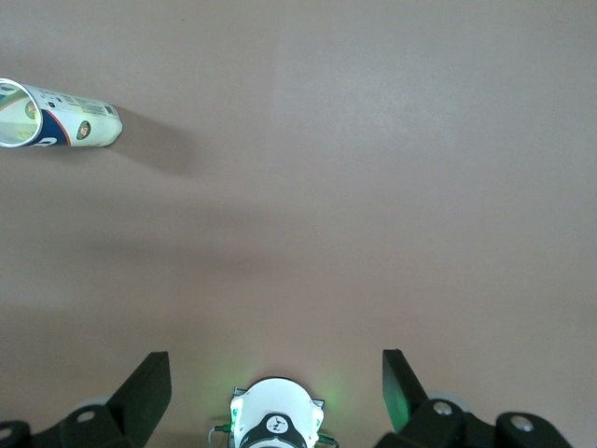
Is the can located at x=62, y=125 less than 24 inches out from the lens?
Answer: Yes.
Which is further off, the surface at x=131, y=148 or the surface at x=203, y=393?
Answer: The surface at x=203, y=393.
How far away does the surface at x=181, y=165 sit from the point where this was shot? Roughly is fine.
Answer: 25 inches.
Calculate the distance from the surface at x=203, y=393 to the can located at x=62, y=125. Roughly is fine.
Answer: 22 inches.
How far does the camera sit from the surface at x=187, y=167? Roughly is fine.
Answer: 25 inches.
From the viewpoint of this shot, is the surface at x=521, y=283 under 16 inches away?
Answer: No.
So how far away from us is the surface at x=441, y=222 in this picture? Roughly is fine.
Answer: 26 inches.
